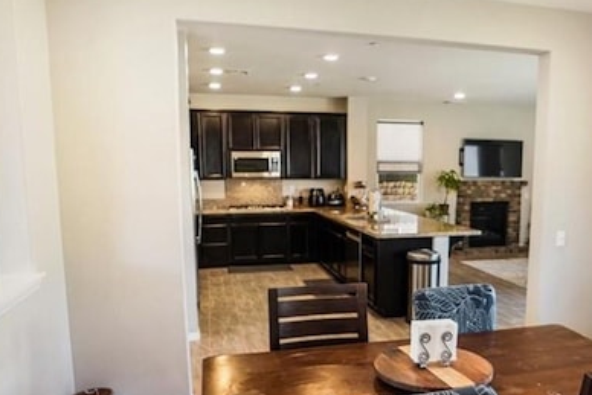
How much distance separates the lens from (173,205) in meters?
3.23

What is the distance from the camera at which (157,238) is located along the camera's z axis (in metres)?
3.22

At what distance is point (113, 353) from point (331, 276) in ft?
14.7

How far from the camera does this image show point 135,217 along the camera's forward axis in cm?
319

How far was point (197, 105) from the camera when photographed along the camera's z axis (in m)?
8.64

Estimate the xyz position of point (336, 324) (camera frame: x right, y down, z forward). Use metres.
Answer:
(0.19, 0.60, 2.42)

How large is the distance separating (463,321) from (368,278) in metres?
3.23

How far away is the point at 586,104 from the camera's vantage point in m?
3.68

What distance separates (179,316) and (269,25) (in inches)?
72.9

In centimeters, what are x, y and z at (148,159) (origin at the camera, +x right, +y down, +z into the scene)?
(-83, -21, 320)

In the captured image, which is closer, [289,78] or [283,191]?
[289,78]

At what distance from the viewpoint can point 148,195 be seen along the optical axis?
10.5 feet

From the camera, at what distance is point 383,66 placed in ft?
19.6

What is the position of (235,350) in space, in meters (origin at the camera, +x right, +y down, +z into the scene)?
(-0.51, 1.33, 4.54)

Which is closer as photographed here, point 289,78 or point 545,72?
point 545,72

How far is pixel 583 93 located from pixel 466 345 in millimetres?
2455

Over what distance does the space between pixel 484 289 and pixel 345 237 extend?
13.3ft

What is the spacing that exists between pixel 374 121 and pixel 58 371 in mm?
6960

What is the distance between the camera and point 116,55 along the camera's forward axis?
315cm

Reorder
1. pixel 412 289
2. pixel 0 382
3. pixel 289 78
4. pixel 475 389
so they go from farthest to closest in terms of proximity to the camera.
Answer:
1. pixel 289 78
2. pixel 412 289
3. pixel 0 382
4. pixel 475 389

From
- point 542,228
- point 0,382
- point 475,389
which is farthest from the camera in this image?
point 542,228

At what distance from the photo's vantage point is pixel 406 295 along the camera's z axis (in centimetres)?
538

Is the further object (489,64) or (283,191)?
(283,191)
